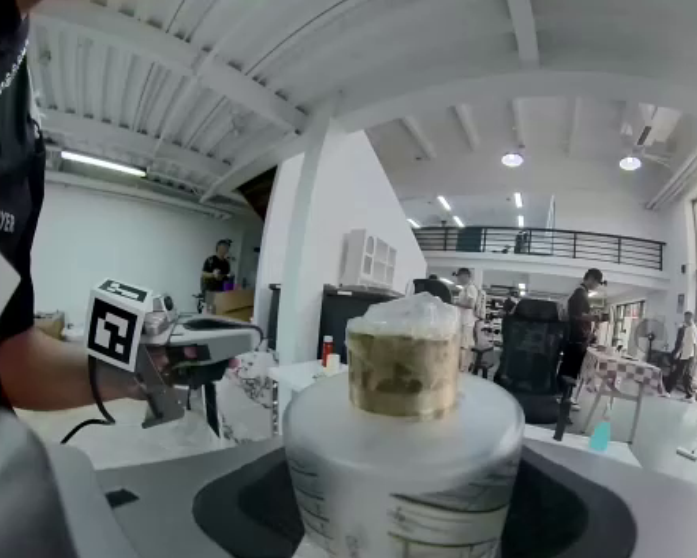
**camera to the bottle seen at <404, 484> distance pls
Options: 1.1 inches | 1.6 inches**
1.6 inches

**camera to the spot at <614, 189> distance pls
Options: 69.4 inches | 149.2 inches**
149.2 inches

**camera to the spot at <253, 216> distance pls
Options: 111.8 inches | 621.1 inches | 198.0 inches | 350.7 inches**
198.0 inches

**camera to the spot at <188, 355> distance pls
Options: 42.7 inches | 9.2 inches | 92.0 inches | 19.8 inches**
9.2 inches

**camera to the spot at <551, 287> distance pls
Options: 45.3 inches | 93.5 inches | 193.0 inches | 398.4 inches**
193.0 inches

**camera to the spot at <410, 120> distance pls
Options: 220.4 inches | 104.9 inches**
220.4 inches

